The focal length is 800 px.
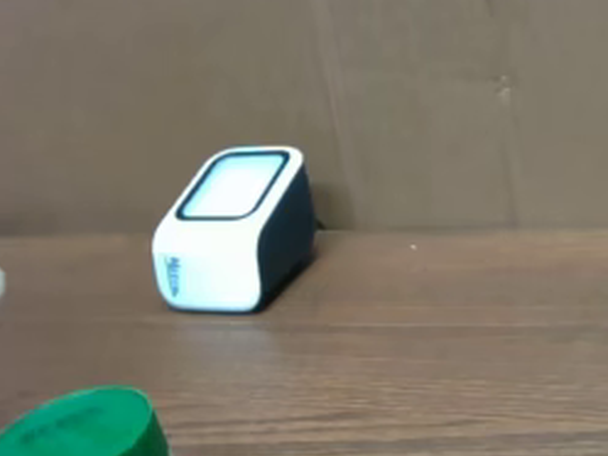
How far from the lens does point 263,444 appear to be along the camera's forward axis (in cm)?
44.4

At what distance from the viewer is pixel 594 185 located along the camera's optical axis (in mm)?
599

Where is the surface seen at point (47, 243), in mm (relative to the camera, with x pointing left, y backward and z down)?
(244, -855, 17)

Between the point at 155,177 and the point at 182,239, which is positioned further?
the point at 155,177

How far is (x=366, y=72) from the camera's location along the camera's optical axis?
0.65m

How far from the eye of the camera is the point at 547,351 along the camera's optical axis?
459mm

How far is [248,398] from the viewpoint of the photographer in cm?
49.1

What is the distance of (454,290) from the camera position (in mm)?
560

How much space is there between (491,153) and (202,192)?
227 mm

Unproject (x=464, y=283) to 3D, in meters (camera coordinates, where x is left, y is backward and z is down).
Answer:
(-0.117, -0.568, 0.040)

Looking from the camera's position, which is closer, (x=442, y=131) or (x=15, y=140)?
(x=442, y=131)

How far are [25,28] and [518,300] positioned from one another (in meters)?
0.53

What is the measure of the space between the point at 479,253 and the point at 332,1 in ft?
0.75

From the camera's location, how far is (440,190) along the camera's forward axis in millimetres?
663

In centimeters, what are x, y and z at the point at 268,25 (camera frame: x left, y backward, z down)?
(2.5, -67.6, -16.5)

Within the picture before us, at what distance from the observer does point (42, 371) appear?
0.59 m

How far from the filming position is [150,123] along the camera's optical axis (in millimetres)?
778

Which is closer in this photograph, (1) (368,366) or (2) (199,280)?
(1) (368,366)

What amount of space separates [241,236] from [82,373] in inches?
5.47

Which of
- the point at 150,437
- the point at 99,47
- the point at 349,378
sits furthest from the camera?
the point at 99,47

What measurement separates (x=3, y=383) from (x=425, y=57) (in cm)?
38.0

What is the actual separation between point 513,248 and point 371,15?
0.21 m

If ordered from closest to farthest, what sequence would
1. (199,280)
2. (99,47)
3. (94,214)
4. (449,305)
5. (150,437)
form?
(150,437) < (449,305) < (199,280) < (99,47) < (94,214)
